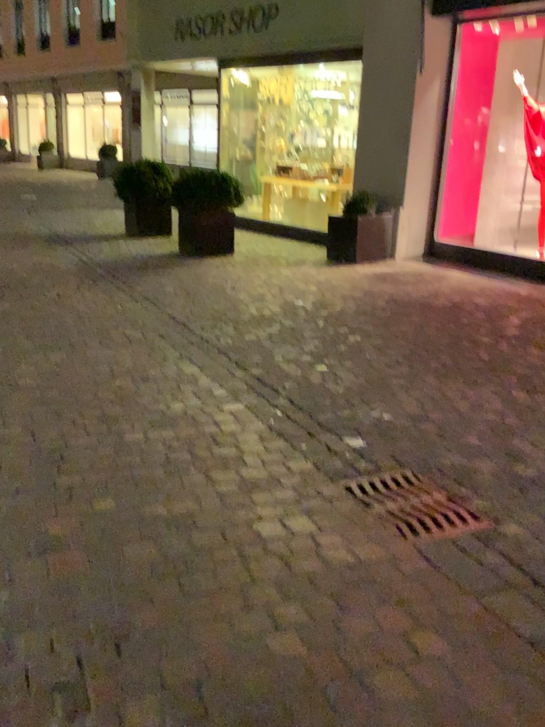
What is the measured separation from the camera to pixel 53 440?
3080 millimetres

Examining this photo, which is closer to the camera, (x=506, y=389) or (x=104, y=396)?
(x=104, y=396)

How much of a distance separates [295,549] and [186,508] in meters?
0.45

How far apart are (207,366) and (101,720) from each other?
8.87 ft

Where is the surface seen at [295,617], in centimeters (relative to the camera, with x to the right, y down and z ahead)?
(6, 72, 205)

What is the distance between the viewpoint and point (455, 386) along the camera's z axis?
4.07 meters

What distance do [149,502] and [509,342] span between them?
10.3 feet

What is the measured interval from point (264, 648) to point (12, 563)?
83 cm

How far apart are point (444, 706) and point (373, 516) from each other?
0.96 metres

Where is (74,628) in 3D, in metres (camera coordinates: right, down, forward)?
(-0.53, 0.70, 1.93)

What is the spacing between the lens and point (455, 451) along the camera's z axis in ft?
10.7

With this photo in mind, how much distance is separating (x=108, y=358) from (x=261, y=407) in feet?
3.54

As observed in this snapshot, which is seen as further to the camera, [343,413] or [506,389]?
[506,389]

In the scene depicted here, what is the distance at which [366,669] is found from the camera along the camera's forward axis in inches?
73.5

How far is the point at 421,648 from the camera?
1.96m

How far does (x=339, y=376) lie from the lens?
13.7ft

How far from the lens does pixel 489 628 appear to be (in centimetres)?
206

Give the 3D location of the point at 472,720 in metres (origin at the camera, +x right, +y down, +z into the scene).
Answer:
(0.47, 0.84, 1.72)

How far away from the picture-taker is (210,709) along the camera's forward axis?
1.70 meters

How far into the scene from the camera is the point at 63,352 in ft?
14.0
